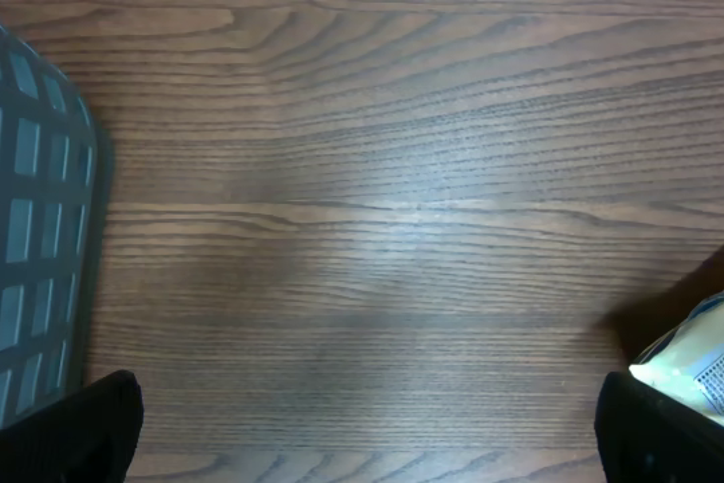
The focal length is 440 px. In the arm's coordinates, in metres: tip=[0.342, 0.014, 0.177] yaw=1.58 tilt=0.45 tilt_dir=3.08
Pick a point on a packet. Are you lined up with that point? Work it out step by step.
Packet: at (715, 364)
Going straight down, the gripper lands at: (350, 294)
Offset right in the image ~ 0.195 m
Offset up in the image ~ -0.031 m
Image right, in the arm's axes = (cos(yaw), sin(yaw)) = (cos(1.58), sin(1.58)) = (-0.009, 1.000)
Image up, in the arm's axes = (-sin(yaw), cos(yaw)) = (-1.000, -0.009)
Move = offset right * image right + offset up * image up = 0.195 * (-0.009, 1.000) + (-0.031) * (-1.000, -0.009) = (0.029, 0.195) m
New position = tip + move = (0.342, 0.014) + (0.029, 0.195) = (0.371, 0.209) m
Distance to move = sqrt(0.029**2 + 0.195**2) = 0.197 m
Lined up (within 0.02 m)? 0.197 >= 0.02, so no
